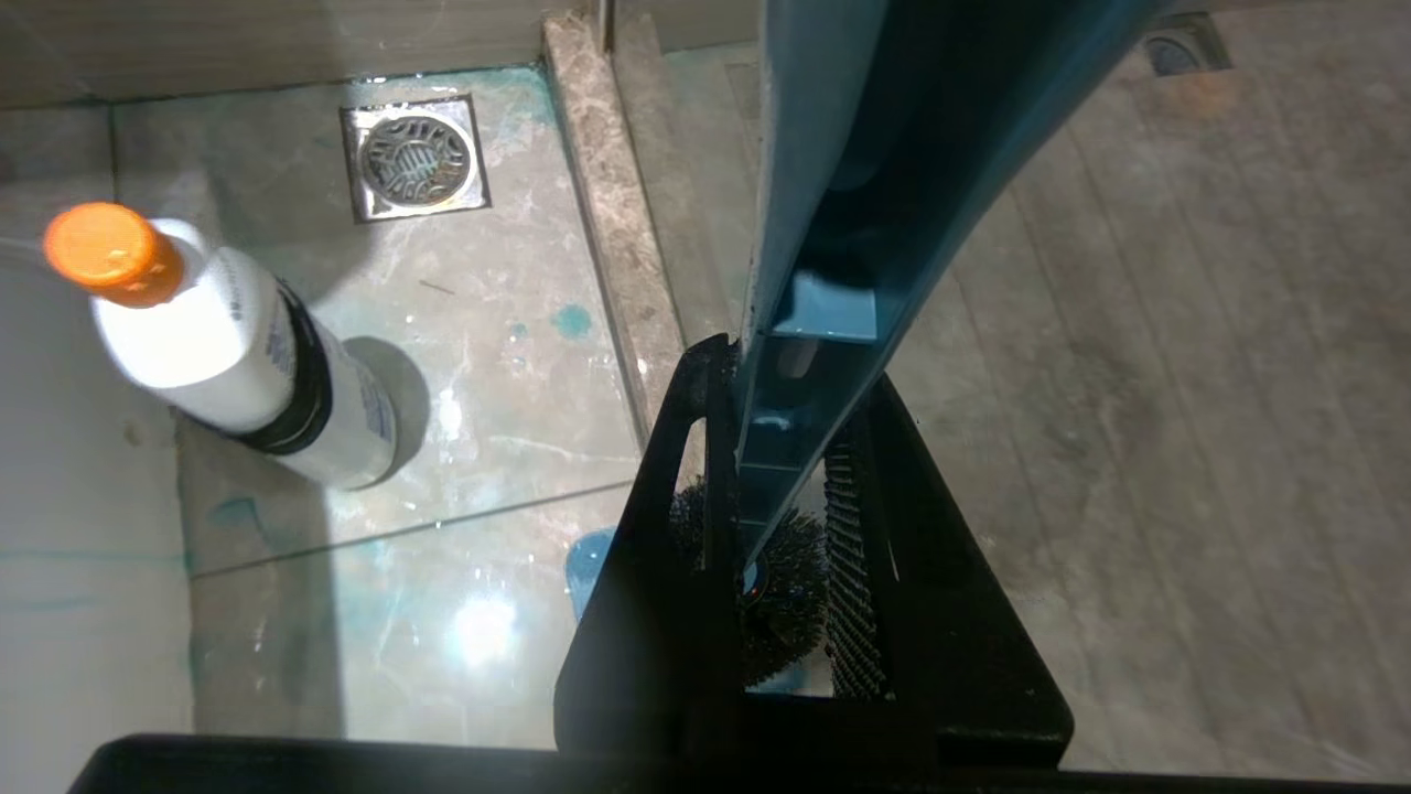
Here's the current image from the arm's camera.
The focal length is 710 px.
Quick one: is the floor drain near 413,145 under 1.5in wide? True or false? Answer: false
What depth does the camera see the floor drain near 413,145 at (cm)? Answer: 54.7cm
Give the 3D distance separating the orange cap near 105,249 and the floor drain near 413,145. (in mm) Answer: 347mm
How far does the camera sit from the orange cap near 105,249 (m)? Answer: 0.235m
